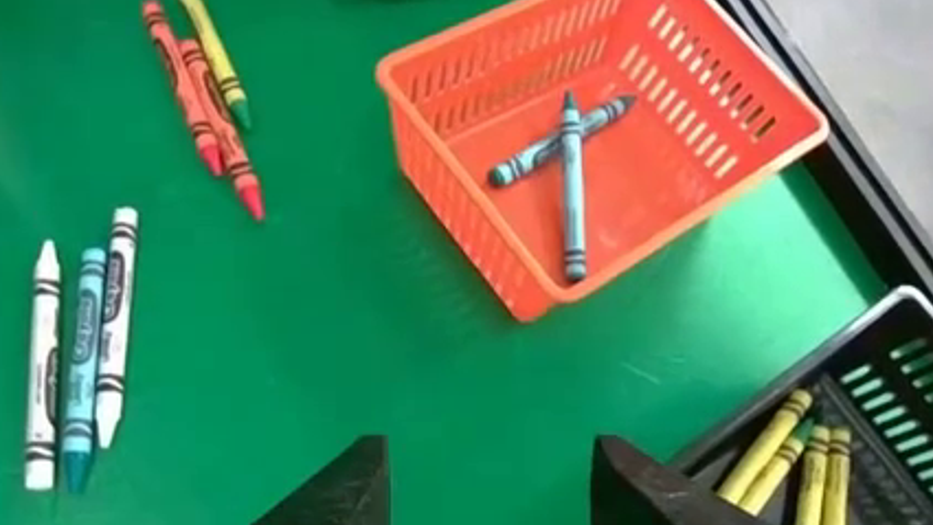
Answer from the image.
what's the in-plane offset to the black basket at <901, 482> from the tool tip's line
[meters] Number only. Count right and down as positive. (0.181, 0.097)
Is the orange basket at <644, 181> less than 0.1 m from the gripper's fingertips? no
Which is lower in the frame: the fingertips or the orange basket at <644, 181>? the fingertips
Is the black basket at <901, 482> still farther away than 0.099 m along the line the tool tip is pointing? yes
